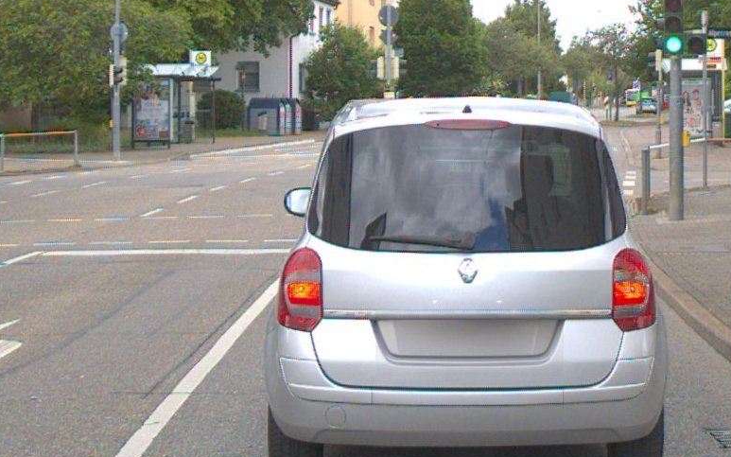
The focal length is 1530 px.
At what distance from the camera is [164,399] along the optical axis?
8.41 meters

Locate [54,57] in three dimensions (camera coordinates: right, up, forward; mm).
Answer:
(-9847, 5211, 49126)

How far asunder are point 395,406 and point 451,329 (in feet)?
1.15

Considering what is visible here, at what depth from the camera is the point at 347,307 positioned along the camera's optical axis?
589 cm

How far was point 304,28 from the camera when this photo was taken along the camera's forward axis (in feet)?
244

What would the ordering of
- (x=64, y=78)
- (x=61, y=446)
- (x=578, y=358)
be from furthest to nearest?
1. (x=64, y=78)
2. (x=61, y=446)
3. (x=578, y=358)

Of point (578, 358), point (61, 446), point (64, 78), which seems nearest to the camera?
point (578, 358)

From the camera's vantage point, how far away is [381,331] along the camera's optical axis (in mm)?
5884

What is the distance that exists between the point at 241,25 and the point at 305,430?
59705mm

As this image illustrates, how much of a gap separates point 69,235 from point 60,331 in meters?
9.27

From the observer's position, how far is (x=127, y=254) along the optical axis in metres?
17.1

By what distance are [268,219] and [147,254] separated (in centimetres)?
480

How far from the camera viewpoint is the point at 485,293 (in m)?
5.82

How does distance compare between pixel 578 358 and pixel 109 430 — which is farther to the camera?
pixel 109 430

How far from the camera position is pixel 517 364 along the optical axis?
5.83 meters

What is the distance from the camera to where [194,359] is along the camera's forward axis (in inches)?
382

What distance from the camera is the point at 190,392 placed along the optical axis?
860cm

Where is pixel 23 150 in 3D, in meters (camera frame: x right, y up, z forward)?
(-10.93, 2.40, 49.78)

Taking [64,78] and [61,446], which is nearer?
[61,446]

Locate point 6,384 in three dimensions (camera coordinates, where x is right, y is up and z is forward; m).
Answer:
(-2.02, -0.83, 8.90)

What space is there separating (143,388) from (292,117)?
62.7m

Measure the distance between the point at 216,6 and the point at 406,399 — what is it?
57.0 meters
